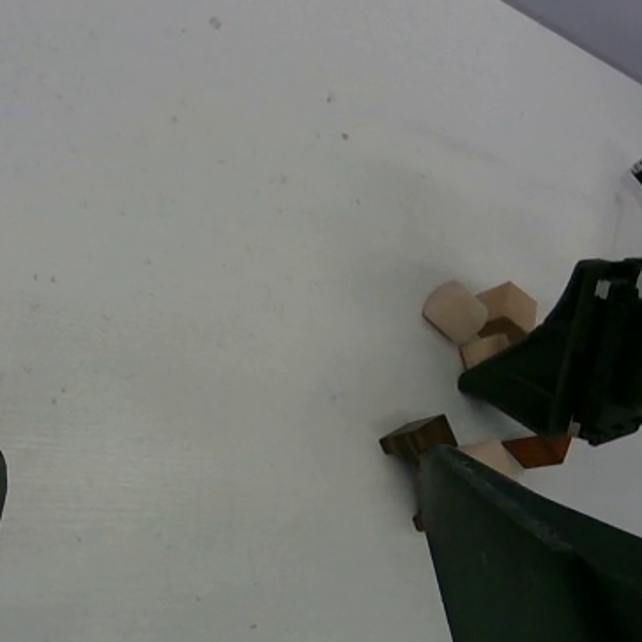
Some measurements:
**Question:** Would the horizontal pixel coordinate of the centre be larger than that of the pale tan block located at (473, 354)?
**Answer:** no

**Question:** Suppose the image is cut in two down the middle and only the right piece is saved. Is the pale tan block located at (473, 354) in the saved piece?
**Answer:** yes

